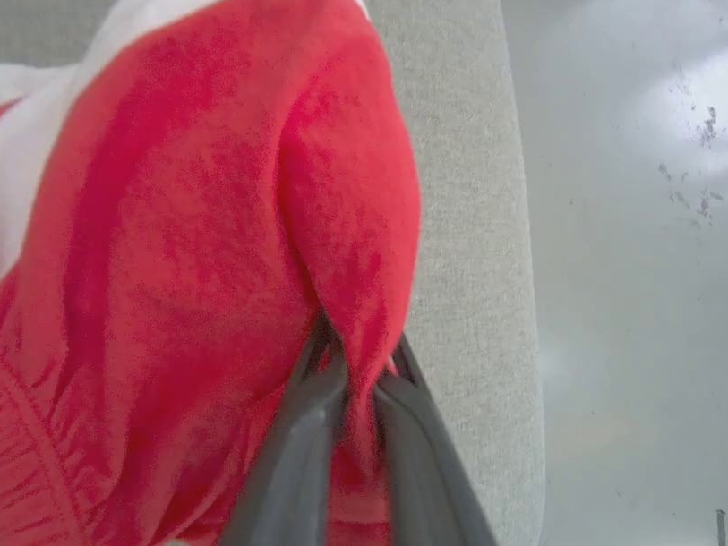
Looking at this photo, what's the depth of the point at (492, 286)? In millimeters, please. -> 221 mm
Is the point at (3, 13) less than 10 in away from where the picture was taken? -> Yes
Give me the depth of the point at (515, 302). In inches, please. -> 9.0 in
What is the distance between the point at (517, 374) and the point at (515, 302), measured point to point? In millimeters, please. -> 36 mm
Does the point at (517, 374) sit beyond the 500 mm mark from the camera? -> No
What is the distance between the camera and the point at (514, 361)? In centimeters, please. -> 22.4 cm
